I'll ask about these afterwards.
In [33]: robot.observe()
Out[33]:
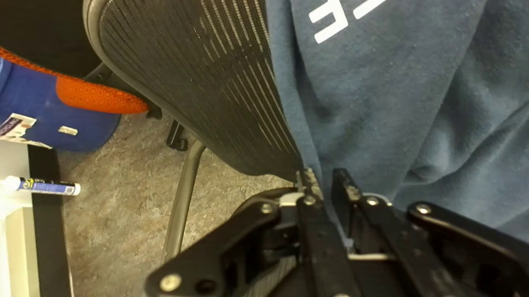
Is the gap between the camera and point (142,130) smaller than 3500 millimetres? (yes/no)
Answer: yes
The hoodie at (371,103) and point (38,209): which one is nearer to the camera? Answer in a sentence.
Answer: The hoodie at (371,103) is nearer the lens.
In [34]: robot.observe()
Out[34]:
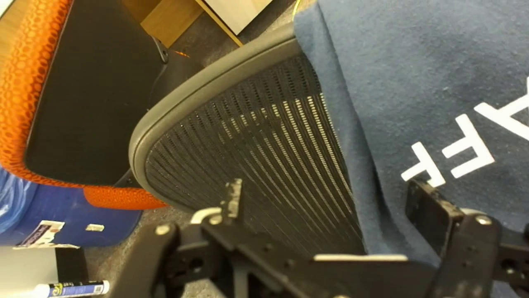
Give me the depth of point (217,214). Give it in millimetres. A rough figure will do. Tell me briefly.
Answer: 117 millimetres.
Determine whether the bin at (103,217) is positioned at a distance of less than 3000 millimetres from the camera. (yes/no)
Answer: yes
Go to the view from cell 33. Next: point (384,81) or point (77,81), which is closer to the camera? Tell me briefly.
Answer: Closer: point (384,81)
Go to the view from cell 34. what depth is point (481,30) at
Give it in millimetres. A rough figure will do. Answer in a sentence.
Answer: It's roughly 129 millimetres from the lens.
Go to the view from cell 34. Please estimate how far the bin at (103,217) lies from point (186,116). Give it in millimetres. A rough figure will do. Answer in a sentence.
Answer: I'd say 1367 millimetres.
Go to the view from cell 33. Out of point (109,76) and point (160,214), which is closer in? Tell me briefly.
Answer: Point (109,76), by the look of it.
